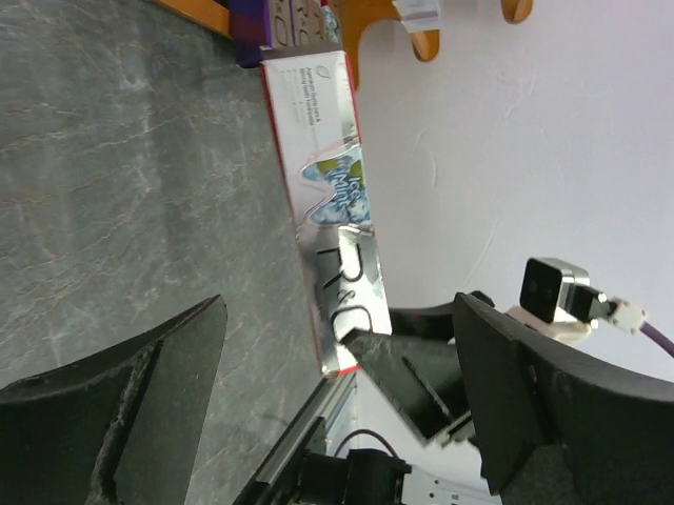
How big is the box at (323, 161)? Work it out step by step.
Actual size ≈ 16.6 cm
Endpoints: (302, 48), (354, 327)
Size in pixels = √((354 − 302)² + (327 − 48)²) = 284 px
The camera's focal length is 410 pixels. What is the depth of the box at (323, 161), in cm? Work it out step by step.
Distance from the camera = focal length × actual size / size in pixels = 410 × 16.6 / 284 = 24.0 cm
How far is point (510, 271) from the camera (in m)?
0.73
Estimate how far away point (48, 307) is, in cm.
23.5
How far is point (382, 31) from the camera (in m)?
0.70
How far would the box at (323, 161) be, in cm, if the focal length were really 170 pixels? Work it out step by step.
Distance from the camera = focal length × actual size / size in pixels = 170 × 16.6 / 284 = 9.9 cm
